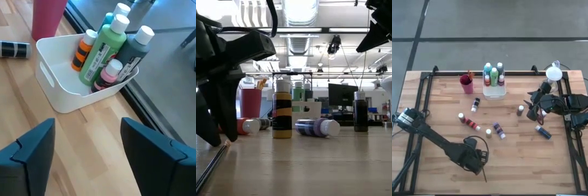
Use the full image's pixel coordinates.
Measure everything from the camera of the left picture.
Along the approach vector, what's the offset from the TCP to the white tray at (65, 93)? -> Estimated 0.180 m.
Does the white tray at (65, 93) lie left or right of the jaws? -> Left, judging by the image.
